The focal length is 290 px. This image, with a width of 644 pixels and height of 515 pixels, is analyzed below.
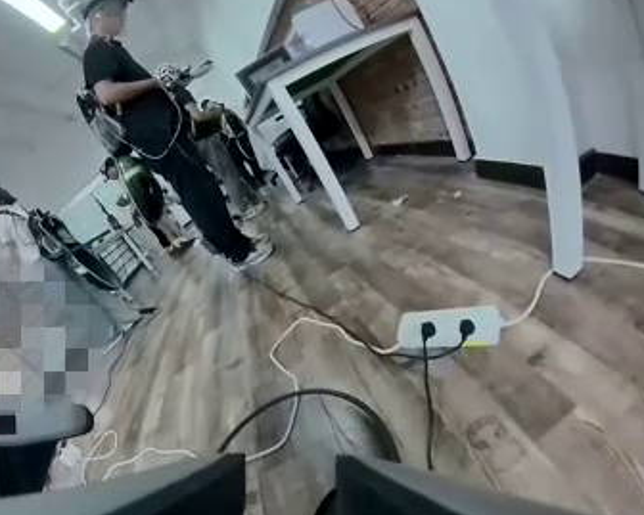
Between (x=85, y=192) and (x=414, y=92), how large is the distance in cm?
585.6

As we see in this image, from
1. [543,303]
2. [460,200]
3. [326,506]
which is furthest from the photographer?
[460,200]

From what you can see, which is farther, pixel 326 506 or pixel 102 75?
pixel 102 75

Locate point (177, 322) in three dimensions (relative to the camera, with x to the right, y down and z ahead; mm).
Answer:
(-848, 368, 1528)

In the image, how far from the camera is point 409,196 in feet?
4.56

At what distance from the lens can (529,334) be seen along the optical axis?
52.2 cm

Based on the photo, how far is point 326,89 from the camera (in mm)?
2288

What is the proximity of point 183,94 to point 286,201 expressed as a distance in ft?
4.63

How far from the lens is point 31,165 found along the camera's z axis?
12.581 ft

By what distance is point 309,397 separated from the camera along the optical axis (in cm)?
65.0

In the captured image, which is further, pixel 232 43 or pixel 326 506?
pixel 232 43

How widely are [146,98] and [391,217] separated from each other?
4.178 ft

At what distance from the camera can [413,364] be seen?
1.964ft

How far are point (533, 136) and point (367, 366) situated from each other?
91.2 centimetres

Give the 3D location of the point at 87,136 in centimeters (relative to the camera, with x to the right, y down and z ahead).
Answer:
(-418.5, -240.5, 422.4)

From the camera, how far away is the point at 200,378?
0.94m

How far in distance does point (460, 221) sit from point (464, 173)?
0.46 meters

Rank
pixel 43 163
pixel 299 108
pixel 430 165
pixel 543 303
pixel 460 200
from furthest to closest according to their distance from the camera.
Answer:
pixel 43 163 → pixel 299 108 → pixel 430 165 → pixel 460 200 → pixel 543 303

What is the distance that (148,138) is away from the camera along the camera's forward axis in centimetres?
123.9

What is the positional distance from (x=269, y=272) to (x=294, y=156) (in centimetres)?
143.5

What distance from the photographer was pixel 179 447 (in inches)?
26.65

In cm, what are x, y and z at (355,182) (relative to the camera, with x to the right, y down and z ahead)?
(23.5, -52.1, 202.5)

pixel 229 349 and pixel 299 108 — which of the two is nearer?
pixel 229 349
